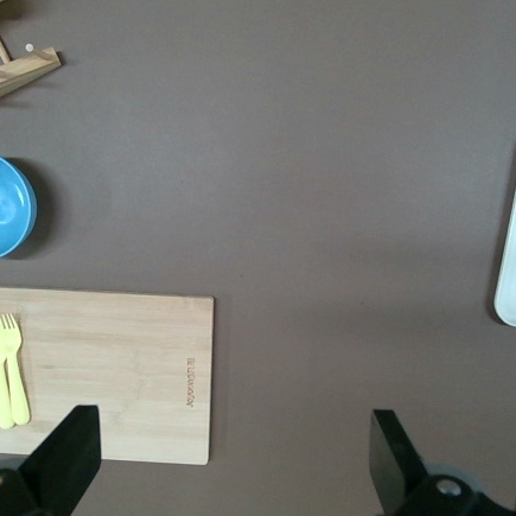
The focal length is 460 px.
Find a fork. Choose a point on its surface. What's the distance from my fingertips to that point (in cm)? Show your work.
Where the fingertips would meet: pixel (235, 435), depth: about 16.4 cm
Fork: pixel (12, 333), depth: about 61.6 cm
Ahead = object depth - fingertip depth = 61.6 - 16.4 = 45.2 cm
Right of the fingertips: about -33.0 cm
Down from the fingertips: about 3.6 cm
Straight-line distance = sqrt(ahead^2 + right^2 + down^2) = sqrt(45.2^2 + (-33.0)^2 + 3.6^2) = 56.1 cm
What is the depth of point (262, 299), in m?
0.624
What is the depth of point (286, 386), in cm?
63.8
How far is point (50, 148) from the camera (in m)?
0.601
